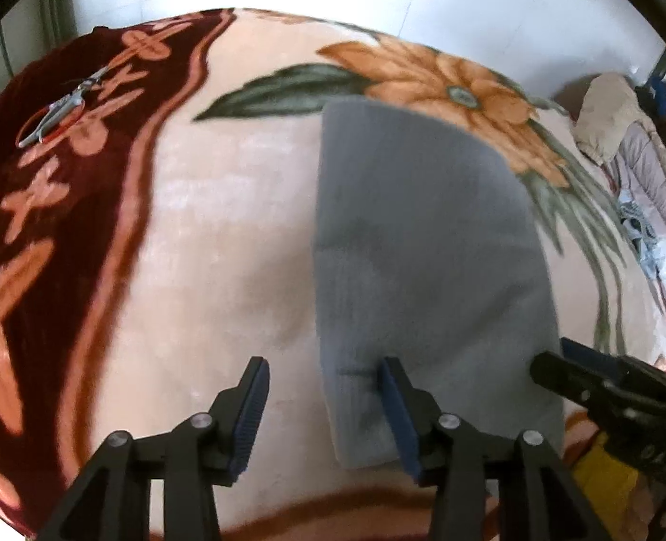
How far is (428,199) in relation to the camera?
0.147m

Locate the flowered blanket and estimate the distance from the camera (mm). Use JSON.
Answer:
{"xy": [220, 250], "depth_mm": 169}

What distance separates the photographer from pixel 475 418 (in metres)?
0.121

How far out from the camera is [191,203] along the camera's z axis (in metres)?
0.184

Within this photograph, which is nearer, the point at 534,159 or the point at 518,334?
the point at 518,334

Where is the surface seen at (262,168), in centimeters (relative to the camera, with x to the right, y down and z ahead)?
(-5.4, -7.9, 21.3)

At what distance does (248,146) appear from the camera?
226mm

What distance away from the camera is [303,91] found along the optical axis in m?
0.312

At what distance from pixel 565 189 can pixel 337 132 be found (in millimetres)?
418

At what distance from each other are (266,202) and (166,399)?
140 millimetres

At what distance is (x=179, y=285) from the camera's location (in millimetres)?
152

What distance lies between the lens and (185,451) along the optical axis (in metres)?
0.057

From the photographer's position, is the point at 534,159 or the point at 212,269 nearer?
the point at 212,269

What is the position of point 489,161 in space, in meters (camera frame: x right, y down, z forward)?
(0.101, -0.072, 0.161)

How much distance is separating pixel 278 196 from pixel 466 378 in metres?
0.165

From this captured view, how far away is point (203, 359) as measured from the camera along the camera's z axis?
13.6 centimetres

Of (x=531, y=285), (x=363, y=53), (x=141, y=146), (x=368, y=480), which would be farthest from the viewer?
(x=363, y=53)

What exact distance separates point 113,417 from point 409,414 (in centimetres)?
14.6

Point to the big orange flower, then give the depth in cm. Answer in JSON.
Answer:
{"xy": [449, 88], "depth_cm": 43.0}
